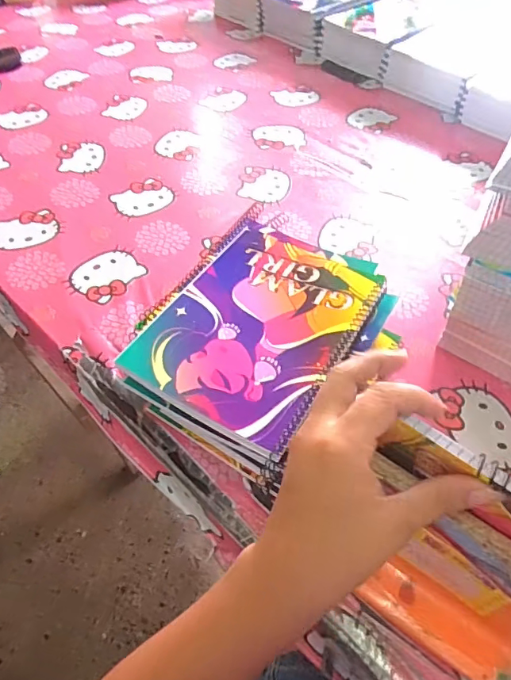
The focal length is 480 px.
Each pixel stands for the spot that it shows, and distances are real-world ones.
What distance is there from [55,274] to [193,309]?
229 mm

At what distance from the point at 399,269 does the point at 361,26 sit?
0.58 m

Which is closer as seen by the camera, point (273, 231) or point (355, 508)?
point (355, 508)

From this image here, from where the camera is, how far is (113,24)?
103.8 cm

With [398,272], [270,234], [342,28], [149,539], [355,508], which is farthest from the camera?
[149,539]

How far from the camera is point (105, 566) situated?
1155mm

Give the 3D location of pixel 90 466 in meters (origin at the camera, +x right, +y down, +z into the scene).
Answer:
(-0.453, 0.346, 1.307)

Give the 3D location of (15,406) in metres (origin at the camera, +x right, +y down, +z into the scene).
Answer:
(-0.750, 0.210, 1.493)

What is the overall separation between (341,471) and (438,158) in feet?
2.04

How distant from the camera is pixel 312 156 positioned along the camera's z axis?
0.71 m

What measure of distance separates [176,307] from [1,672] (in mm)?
1099

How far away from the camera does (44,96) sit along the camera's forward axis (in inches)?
32.55

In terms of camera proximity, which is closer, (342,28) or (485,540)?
(485,540)

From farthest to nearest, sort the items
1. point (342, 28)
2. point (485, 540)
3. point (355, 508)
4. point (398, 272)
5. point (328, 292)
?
point (342, 28) > point (398, 272) > point (328, 292) > point (485, 540) > point (355, 508)

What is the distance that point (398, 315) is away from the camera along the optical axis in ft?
1.68

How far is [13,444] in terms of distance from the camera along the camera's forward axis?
141.0 cm

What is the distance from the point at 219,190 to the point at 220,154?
87mm

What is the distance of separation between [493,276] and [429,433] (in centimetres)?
20.1

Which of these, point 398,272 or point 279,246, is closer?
point 279,246

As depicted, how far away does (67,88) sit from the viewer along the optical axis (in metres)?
0.85

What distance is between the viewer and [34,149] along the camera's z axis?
0.72 metres

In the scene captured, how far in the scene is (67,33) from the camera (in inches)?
39.81

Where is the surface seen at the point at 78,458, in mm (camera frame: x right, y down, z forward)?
(-491, 330, 1328)
